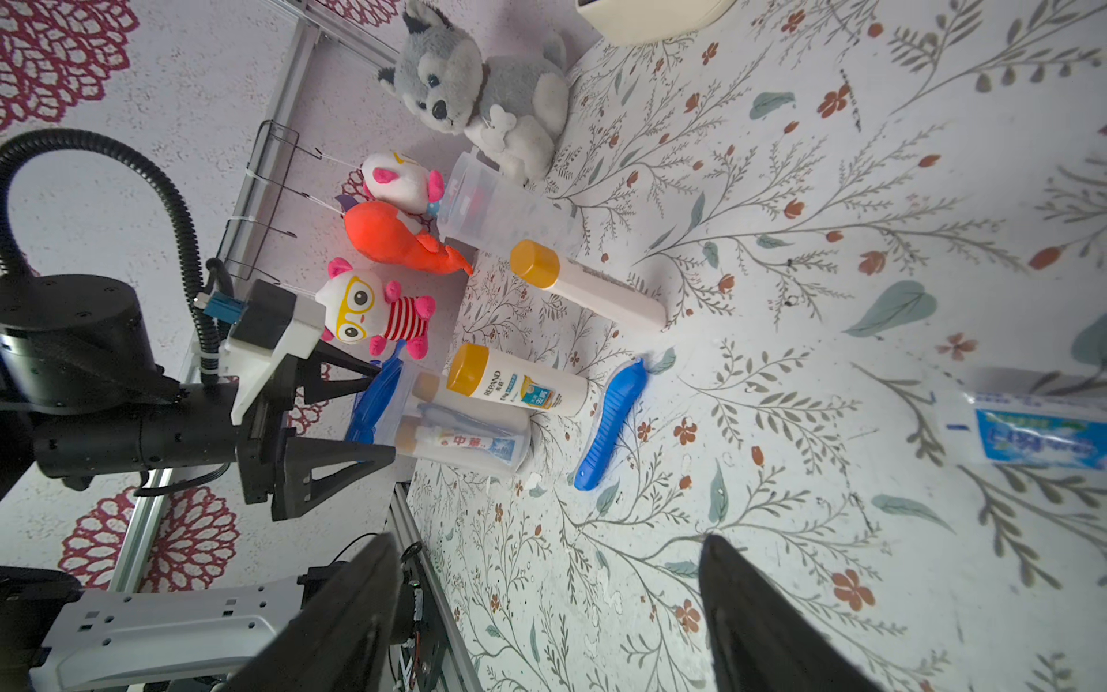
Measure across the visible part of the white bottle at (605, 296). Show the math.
Actual size ≈ 12.4 cm
Opposite edges: (511, 253), (665, 324)
Apparent size = √((665 − 511)² + (324 − 253)²) = 170 px
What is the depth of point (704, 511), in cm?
22.8
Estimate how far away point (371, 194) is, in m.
0.688
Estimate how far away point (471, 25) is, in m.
0.603
